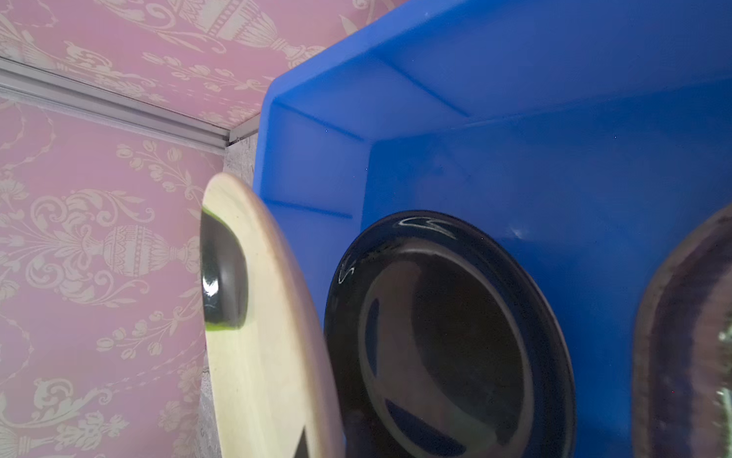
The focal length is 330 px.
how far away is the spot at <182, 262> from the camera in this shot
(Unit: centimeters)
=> 57.1
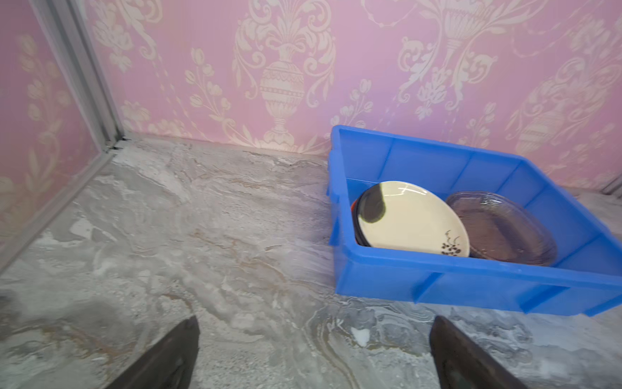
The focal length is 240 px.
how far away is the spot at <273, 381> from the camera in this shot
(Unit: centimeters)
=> 22.0
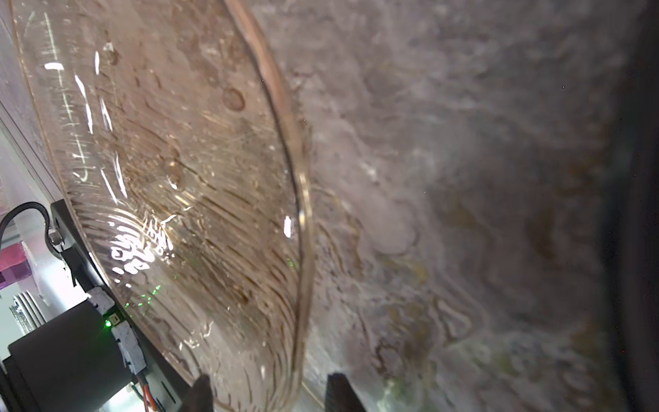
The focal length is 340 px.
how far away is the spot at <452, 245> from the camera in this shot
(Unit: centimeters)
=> 6.8
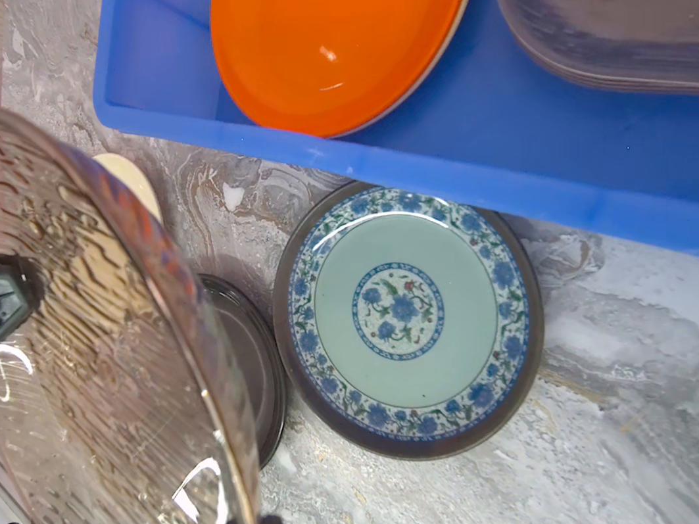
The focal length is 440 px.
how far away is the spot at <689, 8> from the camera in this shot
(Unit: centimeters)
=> 21.1
